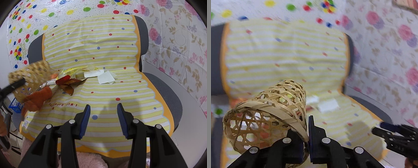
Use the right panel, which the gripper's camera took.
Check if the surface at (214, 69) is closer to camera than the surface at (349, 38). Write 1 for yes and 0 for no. 1
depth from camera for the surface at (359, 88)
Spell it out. Thirty-one inches.
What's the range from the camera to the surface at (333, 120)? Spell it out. Fourteen inches.
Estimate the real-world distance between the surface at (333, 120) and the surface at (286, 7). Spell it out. Twenty-three inches.
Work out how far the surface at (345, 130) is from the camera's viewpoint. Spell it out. Twelve inches.
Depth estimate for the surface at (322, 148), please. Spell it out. Three inches.
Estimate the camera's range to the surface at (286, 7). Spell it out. Eighteen inches.
